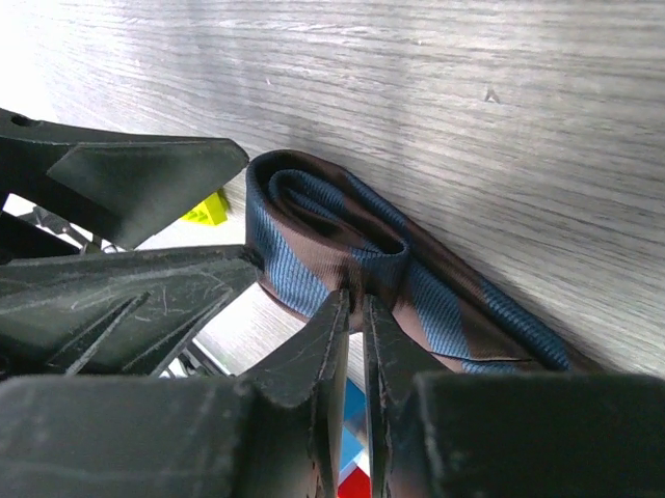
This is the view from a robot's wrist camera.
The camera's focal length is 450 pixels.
Tell me if pixel [137, 29] is farther away than pixel [102, 263]. (yes/no)
Answer:
yes
For this photo, is pixel [222, 366] or pixel [397, 277] closer to the camera?
Answer:
pixel [397, 277]
does pixel [435, 86] sit closer to the lens than pixel [447, 325] does
(yes/no)
Answer:
yes
Length of the straight line joining pixel [102, 263] and pixel [397, 277]? (Unit: centimeters)
Answer:
~8.8 cm
How far away from the viewer does pixel [201, 319] sit? (Unit: centimeters)
Answer:
~15.3 cm
Q: distance between pixel [201, 319] and pixel [447, 325]? (Unit: centimeters)
Answer:
~8.1 cm
